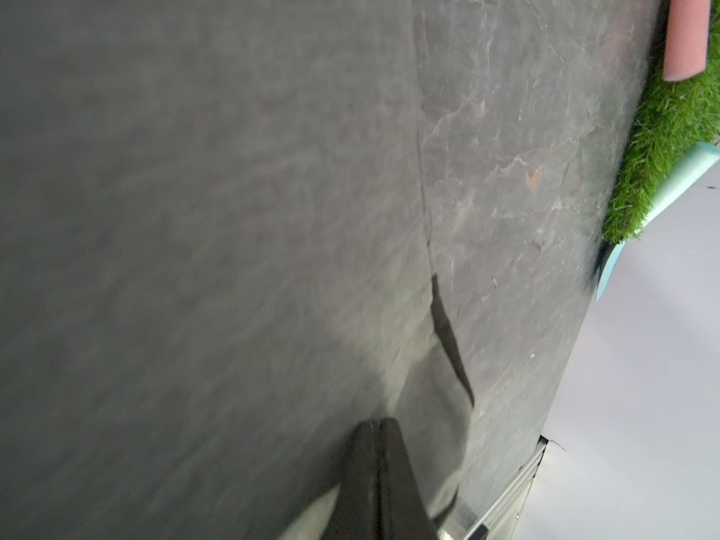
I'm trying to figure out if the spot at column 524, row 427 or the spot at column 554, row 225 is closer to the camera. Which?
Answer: the spot at column 554, row 225
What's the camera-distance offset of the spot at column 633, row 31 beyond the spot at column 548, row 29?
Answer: 7.0cm
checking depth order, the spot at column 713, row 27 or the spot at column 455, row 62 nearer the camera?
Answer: the spot at column 455, row 62
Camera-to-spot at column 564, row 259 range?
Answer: 29.0cm
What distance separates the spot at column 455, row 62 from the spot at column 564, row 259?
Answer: 24.3cm
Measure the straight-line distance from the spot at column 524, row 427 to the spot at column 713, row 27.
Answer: 43.1cm
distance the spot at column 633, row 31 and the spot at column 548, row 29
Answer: 14.4cm
